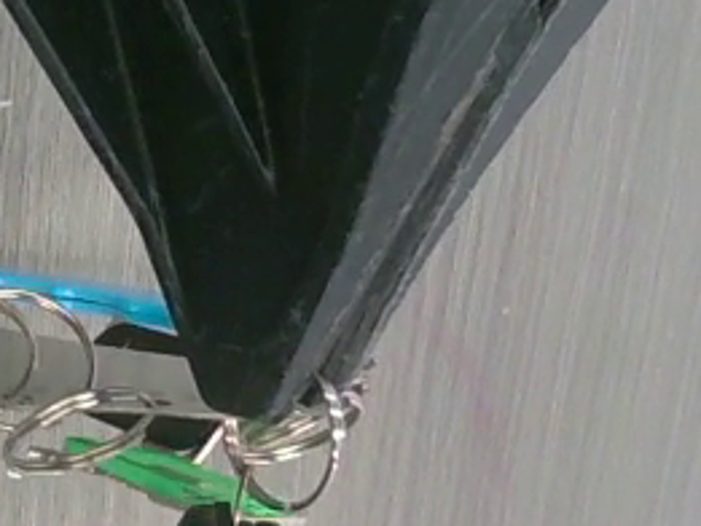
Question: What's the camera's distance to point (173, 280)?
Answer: ~13.0cm.

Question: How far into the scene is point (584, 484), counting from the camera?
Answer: ~56.6cm.

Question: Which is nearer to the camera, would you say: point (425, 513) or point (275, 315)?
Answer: Point (275, 315).

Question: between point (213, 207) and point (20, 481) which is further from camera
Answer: Point (20, 481).

